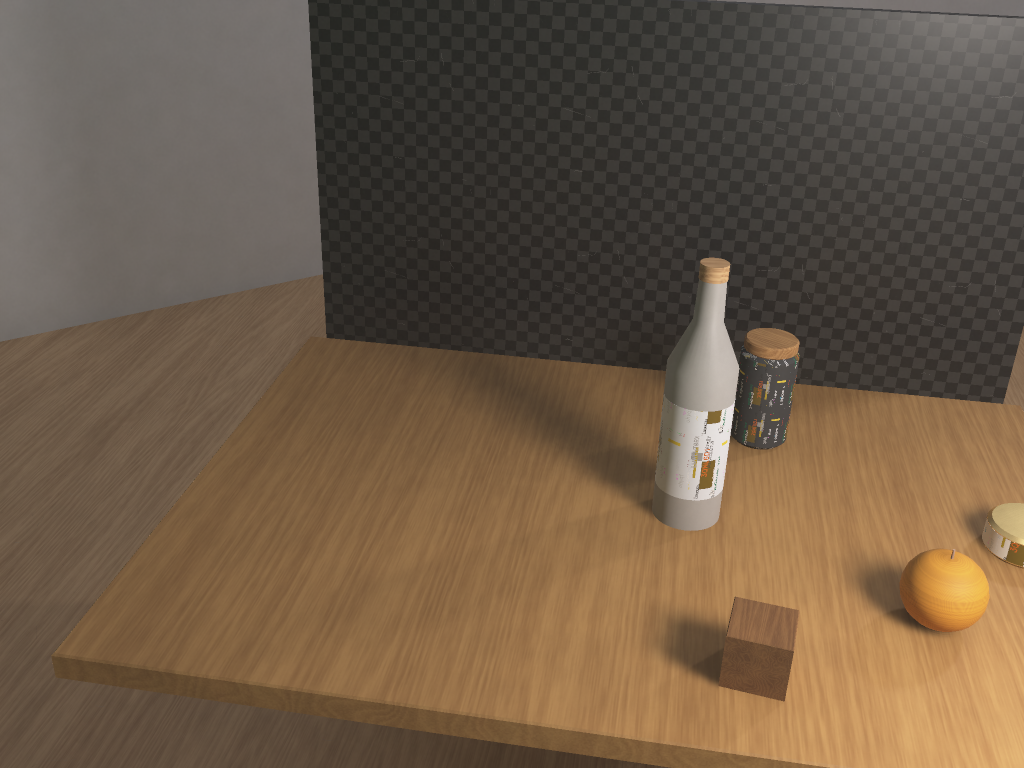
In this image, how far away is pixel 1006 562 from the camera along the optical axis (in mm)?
1165

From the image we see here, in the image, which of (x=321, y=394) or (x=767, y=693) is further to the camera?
(x=321, y=394)

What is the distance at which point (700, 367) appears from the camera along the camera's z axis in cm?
111.9

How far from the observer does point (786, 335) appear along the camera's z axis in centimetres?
133.8

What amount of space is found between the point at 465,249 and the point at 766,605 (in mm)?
819

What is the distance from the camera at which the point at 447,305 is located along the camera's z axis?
168.6 cm

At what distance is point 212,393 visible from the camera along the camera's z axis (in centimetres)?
275.9

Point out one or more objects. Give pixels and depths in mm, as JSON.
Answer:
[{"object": "cube", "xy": [759, 648], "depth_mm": 952}, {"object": "bottle", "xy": [697, 411], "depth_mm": 1136}]

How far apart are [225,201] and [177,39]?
48.0 centimetres

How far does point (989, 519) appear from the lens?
3.878 feet

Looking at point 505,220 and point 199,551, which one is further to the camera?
point 505,220

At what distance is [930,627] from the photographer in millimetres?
1047

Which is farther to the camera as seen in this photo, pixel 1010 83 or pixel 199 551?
pixel 1010 83

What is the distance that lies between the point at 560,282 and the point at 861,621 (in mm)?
738

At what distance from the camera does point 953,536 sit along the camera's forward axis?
3.963ft

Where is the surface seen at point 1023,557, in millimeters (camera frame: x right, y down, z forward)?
(541, 183, 1148)

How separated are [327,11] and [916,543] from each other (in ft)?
3.41

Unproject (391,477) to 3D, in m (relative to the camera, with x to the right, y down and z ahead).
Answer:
(-0.142, 0.111, 1.285)
